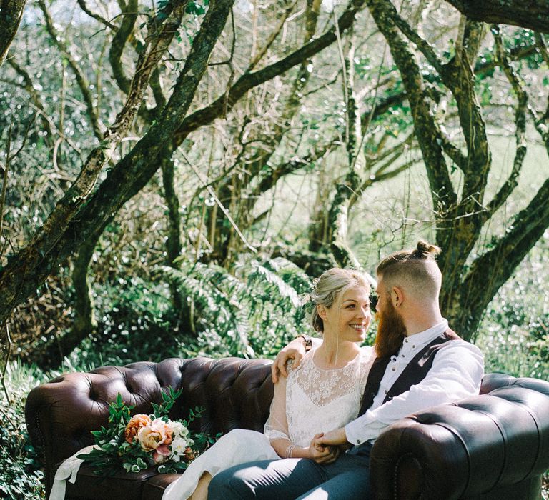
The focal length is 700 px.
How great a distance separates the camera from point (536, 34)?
5.52 metres

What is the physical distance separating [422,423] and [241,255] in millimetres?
4947

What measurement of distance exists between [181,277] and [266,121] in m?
1.90

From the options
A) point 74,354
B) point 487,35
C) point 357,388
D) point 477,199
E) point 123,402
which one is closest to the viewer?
point 357,388

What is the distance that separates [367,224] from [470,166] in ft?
15.5

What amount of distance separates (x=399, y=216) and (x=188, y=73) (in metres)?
2.48

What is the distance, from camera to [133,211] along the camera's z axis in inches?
299

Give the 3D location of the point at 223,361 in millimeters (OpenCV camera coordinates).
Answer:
(-311, 682, 4293)

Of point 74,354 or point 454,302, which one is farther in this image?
point 74,354

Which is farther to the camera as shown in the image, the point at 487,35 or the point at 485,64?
the point at 487,35

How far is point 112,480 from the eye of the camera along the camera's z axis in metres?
3.49

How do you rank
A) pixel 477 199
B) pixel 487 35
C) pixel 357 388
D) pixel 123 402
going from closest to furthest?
pixel 357 388
pixel 123 402
pixel 477 199
pixel 487 35

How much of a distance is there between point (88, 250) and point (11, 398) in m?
1.40

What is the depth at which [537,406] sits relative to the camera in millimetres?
2906

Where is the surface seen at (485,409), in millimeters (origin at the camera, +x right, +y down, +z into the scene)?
(815, 618, 2727)

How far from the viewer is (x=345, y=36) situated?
749cm

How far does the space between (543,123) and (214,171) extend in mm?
3316

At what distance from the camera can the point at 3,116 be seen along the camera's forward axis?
8367mm

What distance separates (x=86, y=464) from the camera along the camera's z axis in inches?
142

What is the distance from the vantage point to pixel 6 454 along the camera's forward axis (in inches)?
179

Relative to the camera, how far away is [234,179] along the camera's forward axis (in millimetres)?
7277

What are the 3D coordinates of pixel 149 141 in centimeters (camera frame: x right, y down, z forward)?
(-69, -60, 390)

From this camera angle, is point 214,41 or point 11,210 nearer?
point 214,41
